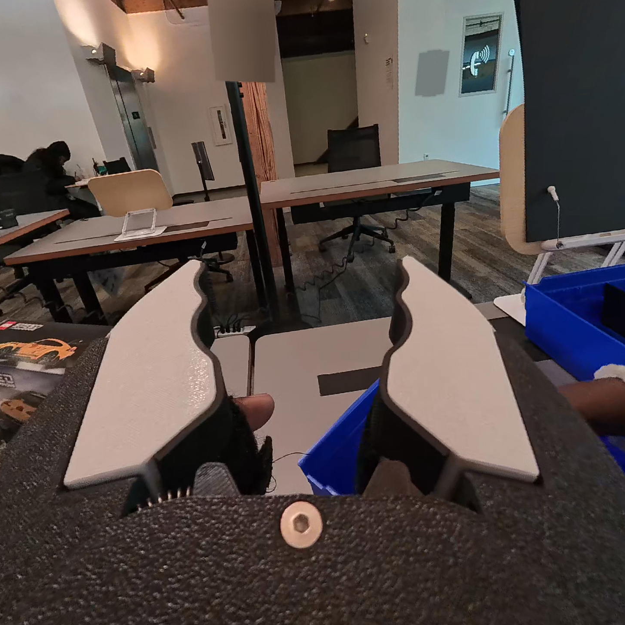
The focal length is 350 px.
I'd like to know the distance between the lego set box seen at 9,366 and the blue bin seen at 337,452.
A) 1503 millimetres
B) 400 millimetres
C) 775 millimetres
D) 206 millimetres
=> B
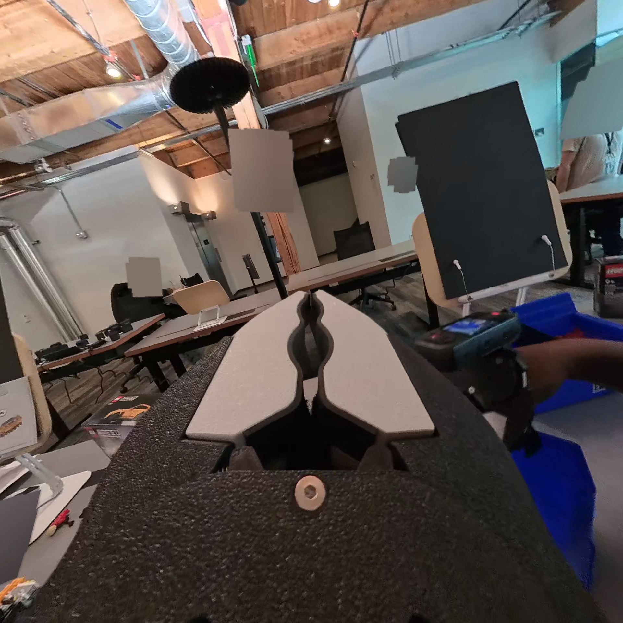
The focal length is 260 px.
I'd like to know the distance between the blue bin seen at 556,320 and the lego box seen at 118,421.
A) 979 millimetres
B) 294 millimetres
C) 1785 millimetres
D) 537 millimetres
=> A
